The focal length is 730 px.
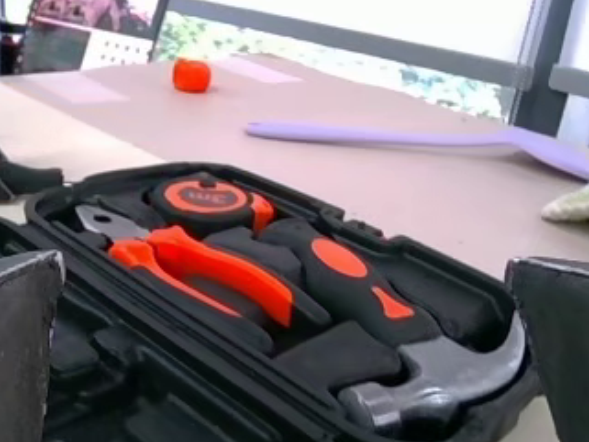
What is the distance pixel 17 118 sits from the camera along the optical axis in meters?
0.57

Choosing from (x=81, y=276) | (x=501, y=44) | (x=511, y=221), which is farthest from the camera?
(x=501, y=44)

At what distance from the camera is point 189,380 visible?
0.24 meters

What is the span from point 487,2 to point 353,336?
676 millimetres

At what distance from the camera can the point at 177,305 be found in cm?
27.7

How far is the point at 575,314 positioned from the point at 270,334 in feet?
0.68

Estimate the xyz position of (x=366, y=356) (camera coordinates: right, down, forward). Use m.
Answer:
(0.026, 0.049, 0.263)

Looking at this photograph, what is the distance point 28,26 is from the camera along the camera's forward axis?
1059 mm

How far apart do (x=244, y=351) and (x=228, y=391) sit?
0.02 meters

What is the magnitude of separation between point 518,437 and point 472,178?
0.31 m

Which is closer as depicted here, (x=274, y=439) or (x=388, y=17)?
(x=274, y=439)

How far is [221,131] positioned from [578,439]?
0.52m

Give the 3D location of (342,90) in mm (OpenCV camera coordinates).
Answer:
(48, -134, 760)

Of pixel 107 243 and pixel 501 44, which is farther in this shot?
pixel 501 44

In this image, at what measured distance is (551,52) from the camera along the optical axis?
0.83 m

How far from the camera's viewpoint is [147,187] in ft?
1.30

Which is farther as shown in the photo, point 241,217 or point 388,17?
point 388,17

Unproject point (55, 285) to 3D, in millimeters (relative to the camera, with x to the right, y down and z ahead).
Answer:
(-34, 9, 99)

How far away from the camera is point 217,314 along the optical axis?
27.4 centimetres

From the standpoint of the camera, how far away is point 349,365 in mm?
256

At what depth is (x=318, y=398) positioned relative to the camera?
9.09 inches

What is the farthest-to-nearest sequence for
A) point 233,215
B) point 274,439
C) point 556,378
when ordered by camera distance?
point 233,215 > point 274,439 > point 556,378
